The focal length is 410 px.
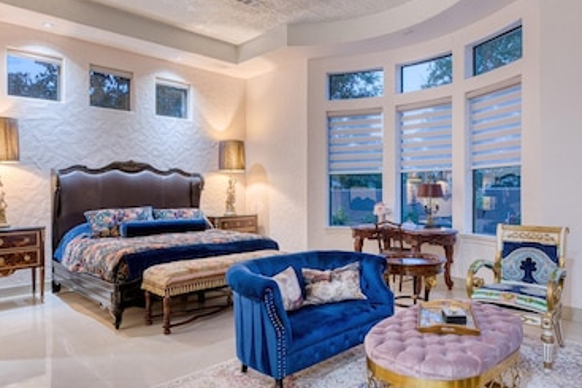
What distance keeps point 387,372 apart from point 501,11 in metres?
4.46

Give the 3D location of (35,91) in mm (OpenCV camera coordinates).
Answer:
(-3283, -1343, 5629)

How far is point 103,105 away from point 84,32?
3.30ft

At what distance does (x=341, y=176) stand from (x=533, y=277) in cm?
372

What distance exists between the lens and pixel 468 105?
5.25 meters

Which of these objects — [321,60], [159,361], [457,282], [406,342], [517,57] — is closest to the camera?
[406,342]

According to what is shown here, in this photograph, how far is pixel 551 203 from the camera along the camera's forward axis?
3.94 metres

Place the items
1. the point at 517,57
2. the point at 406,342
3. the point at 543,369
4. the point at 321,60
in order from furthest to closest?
1. the point at 321,60
2. the point at 517,57
3. the point at 543,369
4. the point at 406,342

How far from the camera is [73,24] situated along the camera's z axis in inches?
211

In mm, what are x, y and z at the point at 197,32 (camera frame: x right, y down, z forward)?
(-1400, -2495, 6441)

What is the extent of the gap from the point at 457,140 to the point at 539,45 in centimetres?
160

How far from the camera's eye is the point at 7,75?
5408mm

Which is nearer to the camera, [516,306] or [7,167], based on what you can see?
[516,306]

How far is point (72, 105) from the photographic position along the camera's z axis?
583 centimetres

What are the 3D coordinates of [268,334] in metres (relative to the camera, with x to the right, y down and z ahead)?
(-0.12, 0.88, 2.56)

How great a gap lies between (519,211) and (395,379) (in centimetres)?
353

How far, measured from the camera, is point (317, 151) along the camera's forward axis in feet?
22.1

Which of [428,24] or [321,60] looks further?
[321,60]

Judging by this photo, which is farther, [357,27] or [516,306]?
[357,27]

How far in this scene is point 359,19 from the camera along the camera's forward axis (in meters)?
5.76

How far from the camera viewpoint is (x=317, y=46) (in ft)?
19.8

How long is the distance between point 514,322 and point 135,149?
18.6 feet

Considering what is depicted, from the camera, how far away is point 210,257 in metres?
4.52
